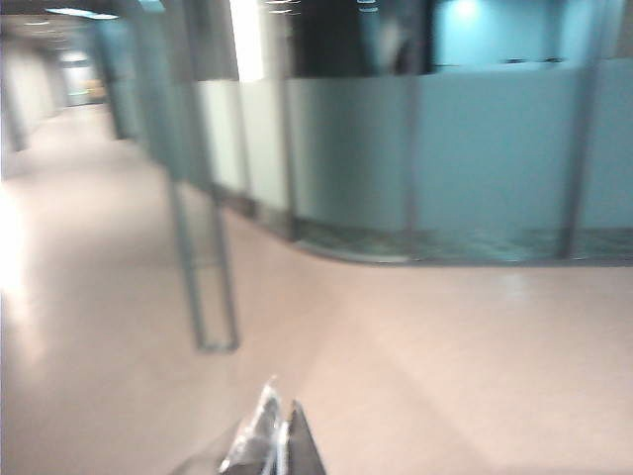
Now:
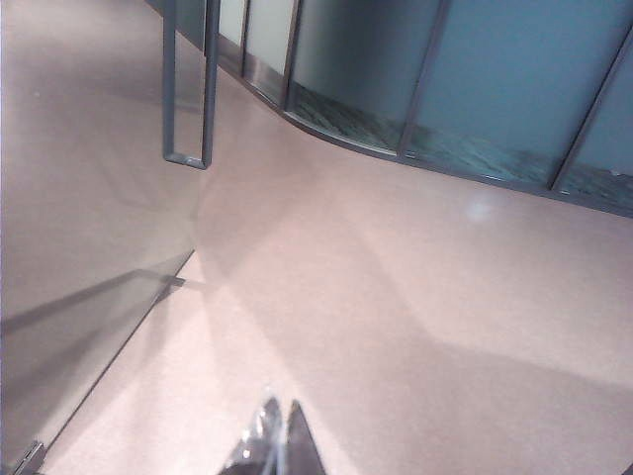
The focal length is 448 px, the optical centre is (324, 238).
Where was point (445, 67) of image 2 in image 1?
[430, 175]
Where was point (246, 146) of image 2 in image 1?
[266, 289]
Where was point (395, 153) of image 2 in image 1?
[406, 257]
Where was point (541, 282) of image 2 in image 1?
[584, 367]
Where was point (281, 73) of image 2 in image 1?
[283, 209]
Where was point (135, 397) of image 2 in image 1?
out of view
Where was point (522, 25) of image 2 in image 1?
[488, 124]
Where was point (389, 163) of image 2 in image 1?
[403, 270]
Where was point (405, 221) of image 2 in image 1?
[432, 331]
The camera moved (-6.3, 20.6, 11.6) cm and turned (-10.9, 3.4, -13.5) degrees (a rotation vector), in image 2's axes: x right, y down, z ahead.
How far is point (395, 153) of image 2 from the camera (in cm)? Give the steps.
In image 1: (406, 257)
Lens distortion: small
Corrected for the turn = (406, 257) rotated by (10.9, -3.4, 13.5) degrees = (383, 188)
Disparity in y = 188 − 153 = 35 px
Pixels from centre = 188 − 238 = -50 px
Depth = (focal length × move down − pixels from centre × move ahead) / disparity = (448 × 20.6 − (-50) × 11.6) / 35 = (9228.8 − (-580)) / 35 = 9808.8 / 35 = 280.3 cm
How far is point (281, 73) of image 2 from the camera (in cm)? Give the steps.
In image 1: (283, 209)
Lens distortion: small
Corrected for the turn = (283, 209) rotated by (10.9, -3.4, 13.5) degrees = (273, 109)
Disparity in y = 109 − 73 = 36 px
Pixels from centre = 109 − 238 = -129 px
Depth = (focal length × move down − pixels from centre × move ahead) / disparity = (448 × 20.6 − (-129) × 11.6) / 36 = (9228.8 − (-1496.4)) / 36 = 10725.2 / 36 = 297.9 cm
